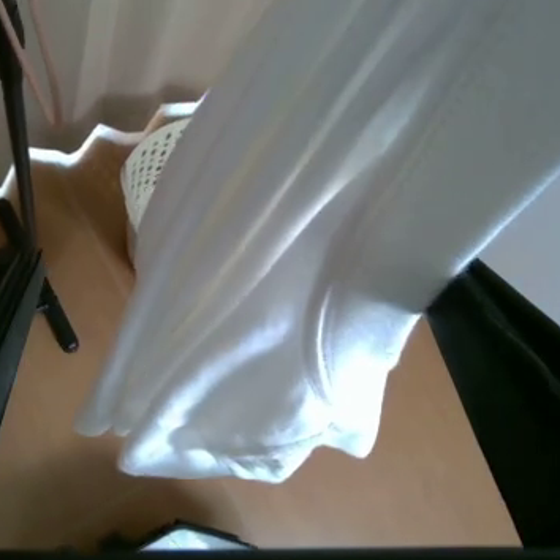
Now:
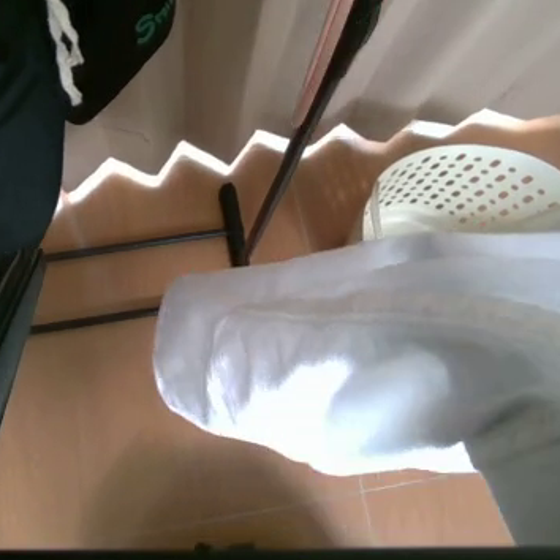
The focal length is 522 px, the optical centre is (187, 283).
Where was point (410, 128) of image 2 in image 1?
[161, 113]
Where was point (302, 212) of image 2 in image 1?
[82, 211]
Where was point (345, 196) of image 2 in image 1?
[117, 186]
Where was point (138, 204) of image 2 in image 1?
out of view
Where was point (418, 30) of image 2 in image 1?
[125, 27]
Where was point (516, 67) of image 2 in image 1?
[224, 45]
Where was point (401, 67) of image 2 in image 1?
[125, 61]
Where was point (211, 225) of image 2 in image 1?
out of view
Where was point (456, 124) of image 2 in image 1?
[198, 99]
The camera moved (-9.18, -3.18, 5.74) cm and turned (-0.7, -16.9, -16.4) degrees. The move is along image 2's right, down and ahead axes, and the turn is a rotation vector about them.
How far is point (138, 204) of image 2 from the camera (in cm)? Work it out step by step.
Same point in image 1: out of view, so can't triangulate
Estimated depth ≈ 128.2 cm
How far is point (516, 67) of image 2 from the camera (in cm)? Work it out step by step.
Same point in image 1: (224, 45)
Lens distortion: too large to triangulate
Estimated depth ≈ 106.3 cm
